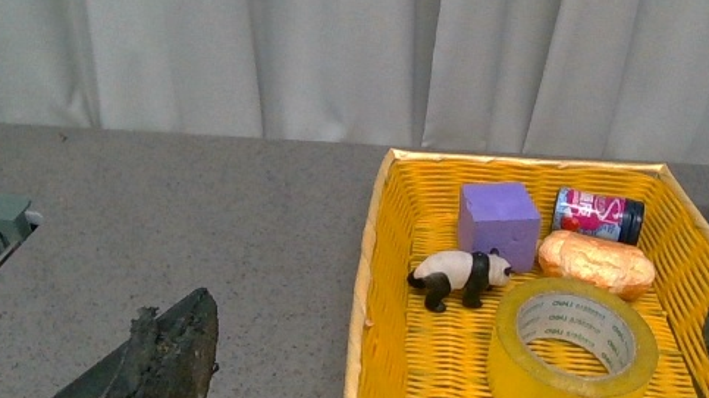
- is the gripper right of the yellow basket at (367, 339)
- yep
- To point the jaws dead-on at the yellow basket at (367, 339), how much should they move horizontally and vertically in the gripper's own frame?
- left 3.2 cm; down 20.2 cm
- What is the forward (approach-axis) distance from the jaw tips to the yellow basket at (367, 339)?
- 20.8 cm
